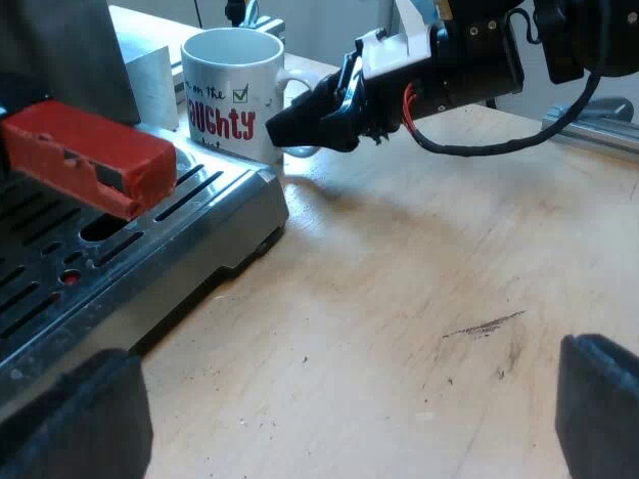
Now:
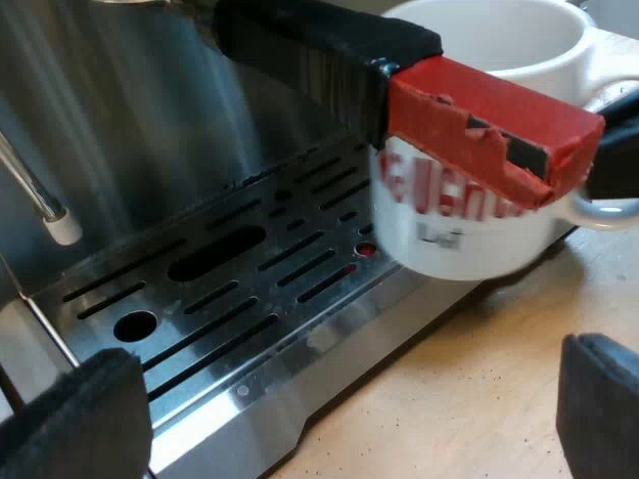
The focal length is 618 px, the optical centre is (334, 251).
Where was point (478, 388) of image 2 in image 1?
[200, 385]
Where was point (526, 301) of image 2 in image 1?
[240, 301]
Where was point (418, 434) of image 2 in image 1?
hidden
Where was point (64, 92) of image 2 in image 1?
out of view
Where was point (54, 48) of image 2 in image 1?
out of view
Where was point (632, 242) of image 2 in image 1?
[325, 237]
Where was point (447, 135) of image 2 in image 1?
[53, 166]
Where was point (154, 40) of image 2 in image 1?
out of view
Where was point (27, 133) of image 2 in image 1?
out of view
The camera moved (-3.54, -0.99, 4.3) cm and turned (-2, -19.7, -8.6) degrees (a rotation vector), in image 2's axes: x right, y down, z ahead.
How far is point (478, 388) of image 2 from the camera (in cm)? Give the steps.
In image 1: (200, 385)
Lens distortion: small
Corrected for the turn = (200, 385) rotated by (2, 19.7, 8.6) degrees = (398, 355)
Disparity in x = 398 - 478 = -80 px
Pixels from centre = 398 - 334 = 64 px
Depth = (focal length · move right - pixels from centre · move ahead) / disparity = (618 · (-3.54) - 64 · 4.3) / (-80) = (-2187.72 - 275.2) / (-80) = -2462.92 / (-80) = 30.8 cm
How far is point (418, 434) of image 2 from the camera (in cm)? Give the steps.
In image 1: hidden, so can't triangulate
Depth ≈ 29.7 cm
